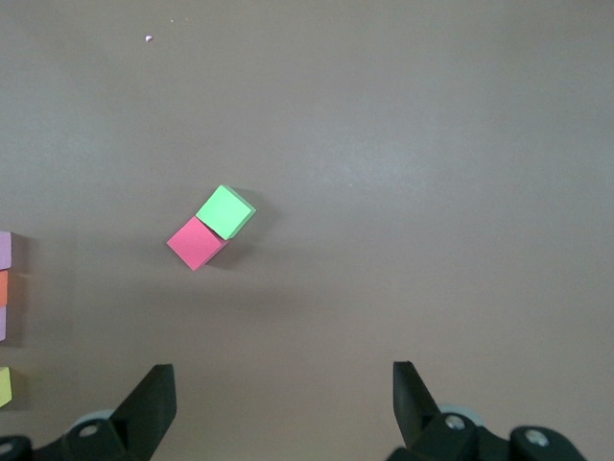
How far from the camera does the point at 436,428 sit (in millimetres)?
102

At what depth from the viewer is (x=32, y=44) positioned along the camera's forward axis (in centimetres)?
58.3

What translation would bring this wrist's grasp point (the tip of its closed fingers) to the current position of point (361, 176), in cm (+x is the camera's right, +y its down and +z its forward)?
(9.5, -15.0, 43.6)

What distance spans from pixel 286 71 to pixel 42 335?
60.4 centimetres

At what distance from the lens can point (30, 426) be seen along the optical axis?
25.43 inches

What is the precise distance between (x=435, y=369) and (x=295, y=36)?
0.591m

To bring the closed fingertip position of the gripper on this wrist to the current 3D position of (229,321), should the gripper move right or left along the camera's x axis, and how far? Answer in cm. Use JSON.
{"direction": "left", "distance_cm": 12.3}

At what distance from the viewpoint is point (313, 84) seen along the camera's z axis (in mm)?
586

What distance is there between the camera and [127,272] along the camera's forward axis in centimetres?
61.8

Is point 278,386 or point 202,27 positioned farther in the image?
point 278,386

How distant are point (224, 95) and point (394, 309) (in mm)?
446

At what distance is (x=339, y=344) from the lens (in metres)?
0.628

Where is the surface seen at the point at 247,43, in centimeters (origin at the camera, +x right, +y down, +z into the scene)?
(-9.8, -29.6, 58.0)

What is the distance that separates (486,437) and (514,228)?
0.582 meters

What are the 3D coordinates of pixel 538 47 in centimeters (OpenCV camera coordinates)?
(36.0, -29.0, 57.7)

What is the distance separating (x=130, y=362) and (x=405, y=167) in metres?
0.567

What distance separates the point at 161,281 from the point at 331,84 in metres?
0.425

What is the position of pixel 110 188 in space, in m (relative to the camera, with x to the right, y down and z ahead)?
(-0.325, -0.071, 0.604)

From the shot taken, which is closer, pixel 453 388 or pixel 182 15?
pixel 182 15

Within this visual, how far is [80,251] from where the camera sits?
61.5 cm

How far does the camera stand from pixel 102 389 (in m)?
0.638

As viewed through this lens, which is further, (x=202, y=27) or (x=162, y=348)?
(x=162, y=348)

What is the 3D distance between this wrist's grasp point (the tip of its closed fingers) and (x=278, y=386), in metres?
0.517

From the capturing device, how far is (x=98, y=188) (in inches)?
23.80

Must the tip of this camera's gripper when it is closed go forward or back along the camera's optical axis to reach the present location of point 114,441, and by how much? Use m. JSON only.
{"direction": "back", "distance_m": 0.065}
